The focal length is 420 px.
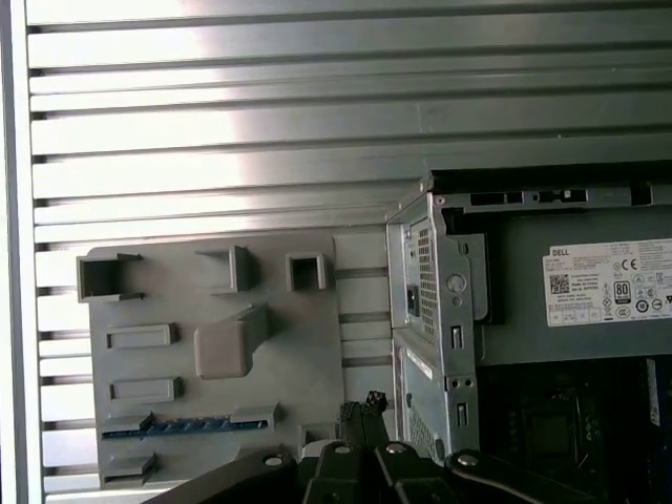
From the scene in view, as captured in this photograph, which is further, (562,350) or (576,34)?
(576,34)

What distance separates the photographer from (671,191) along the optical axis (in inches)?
8.38

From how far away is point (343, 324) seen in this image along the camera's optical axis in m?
0.374

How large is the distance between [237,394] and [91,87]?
30.7cm

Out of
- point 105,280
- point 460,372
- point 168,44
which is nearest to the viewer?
point 460,372

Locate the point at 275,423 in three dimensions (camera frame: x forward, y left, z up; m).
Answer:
(0.348, 0.049, -0.139)

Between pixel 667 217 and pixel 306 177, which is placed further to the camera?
pixel 306 177

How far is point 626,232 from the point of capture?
221 millimetres

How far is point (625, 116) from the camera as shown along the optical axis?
38.4 cm

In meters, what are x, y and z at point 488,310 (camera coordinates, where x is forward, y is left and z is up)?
(0.207, -0.077, -0.026)

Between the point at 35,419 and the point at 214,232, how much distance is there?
0.755 feet

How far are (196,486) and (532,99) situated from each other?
1.352 ft

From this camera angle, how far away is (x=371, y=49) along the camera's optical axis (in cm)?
38.1

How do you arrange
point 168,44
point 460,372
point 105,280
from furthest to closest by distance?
point 168,44, point 105,280, point 460,372

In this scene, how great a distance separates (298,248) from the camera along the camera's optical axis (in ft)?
1.212

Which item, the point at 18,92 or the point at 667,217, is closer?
the point at 667,217

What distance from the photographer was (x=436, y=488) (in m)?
0.093

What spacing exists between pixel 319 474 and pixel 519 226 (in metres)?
0.171

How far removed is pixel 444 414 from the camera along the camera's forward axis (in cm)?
20.6

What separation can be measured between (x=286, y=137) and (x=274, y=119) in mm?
20

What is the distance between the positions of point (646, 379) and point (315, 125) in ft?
1.174

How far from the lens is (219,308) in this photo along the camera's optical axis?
1.196 ft

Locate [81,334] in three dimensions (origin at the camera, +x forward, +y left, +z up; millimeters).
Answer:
(370, 227, -69)
